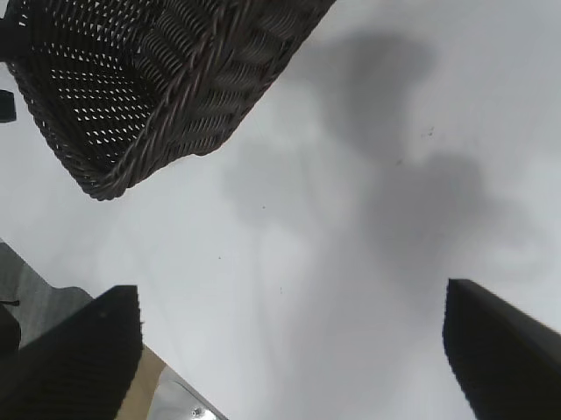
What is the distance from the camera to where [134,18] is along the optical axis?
14.34 inches

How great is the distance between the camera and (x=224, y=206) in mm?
351

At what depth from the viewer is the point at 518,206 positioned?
9.61 inches

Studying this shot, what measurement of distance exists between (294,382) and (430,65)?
9.02 inches

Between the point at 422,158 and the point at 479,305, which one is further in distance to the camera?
the point at 422,158

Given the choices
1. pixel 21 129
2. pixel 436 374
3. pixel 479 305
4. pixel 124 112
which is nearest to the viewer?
pixel 479 305

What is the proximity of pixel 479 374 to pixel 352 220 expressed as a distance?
194mm

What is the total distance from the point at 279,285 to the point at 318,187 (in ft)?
0.252

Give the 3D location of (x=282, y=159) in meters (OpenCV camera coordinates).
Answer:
(-0.001, -0.030, 0.325)

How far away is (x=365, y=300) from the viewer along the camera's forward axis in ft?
0.945

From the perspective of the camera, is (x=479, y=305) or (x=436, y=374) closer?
(x=479, y=305)

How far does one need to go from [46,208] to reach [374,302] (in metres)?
0.365

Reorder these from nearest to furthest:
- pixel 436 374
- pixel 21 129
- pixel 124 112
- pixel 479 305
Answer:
1. pixel 479 305
2. pixel 436 374
3. pixel 124 112
4. pixel 21 129

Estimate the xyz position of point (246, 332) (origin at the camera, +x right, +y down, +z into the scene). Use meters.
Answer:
(-0.027, 0.100, 0.338)

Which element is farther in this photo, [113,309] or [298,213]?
[298,213]

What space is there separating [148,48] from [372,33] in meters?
0.186

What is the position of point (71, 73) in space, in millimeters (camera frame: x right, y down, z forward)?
(-162, -97, 346)

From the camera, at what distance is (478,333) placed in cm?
10.3

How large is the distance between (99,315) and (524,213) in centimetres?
22.2

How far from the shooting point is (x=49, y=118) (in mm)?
330

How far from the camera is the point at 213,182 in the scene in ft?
1.173

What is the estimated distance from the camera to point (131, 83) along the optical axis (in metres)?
0.374

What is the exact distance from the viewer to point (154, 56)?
14.69 inches
